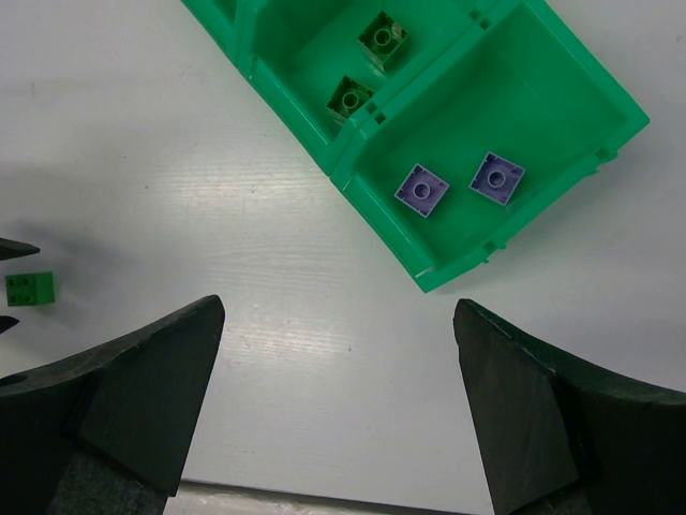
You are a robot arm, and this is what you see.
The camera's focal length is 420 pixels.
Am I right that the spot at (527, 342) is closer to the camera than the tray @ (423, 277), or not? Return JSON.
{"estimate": true}
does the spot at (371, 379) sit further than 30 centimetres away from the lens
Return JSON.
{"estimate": true}
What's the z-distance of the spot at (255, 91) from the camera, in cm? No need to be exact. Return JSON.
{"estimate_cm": 38}
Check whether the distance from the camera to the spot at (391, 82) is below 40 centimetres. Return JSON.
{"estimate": true}
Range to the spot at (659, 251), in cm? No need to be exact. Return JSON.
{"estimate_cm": 32}
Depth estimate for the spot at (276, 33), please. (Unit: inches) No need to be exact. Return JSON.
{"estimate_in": 13}
